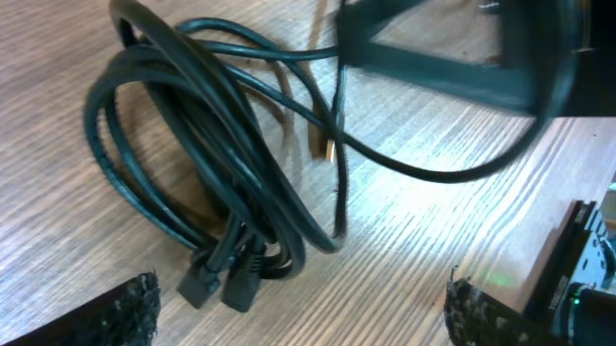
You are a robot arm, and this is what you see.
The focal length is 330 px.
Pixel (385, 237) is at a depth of 241 millimeters.
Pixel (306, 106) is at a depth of 206 millimeters.
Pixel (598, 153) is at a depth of 454 millimeters.
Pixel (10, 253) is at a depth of 132 millimeters.
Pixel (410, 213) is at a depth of 255 millimeters.
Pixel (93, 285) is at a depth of 146 millimeters.
